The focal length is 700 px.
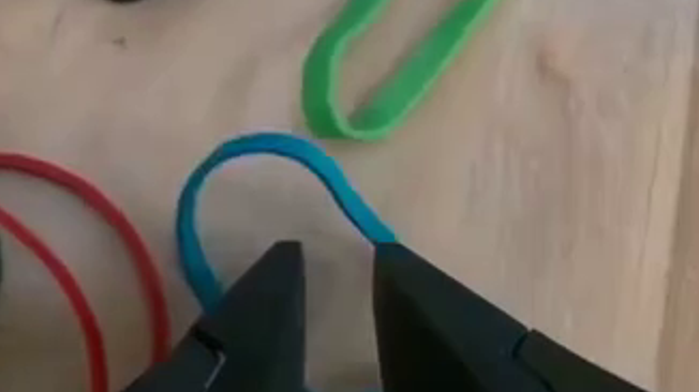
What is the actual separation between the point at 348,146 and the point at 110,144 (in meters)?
0.040

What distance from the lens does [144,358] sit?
0.332 feet

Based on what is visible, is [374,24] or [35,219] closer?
[35,219]

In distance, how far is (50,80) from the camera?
0.104m

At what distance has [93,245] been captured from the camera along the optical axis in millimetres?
102

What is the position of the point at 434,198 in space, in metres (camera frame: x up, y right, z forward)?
(0.000, 0.014, 0.124)

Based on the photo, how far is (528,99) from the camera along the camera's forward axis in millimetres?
136

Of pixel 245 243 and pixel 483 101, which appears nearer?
pixel 245 243

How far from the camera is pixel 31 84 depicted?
4.05 inches

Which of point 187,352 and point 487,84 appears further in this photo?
point 487,84

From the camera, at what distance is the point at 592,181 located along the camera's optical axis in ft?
0.450

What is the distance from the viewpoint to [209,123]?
0.112 m

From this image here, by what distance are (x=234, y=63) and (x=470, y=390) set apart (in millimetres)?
67

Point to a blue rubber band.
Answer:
(247,176)

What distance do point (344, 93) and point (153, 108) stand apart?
0.033 meters

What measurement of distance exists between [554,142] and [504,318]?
60mm

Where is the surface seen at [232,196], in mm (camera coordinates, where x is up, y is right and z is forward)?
(0, -19, 111)

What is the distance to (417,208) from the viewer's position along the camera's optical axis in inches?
4.82
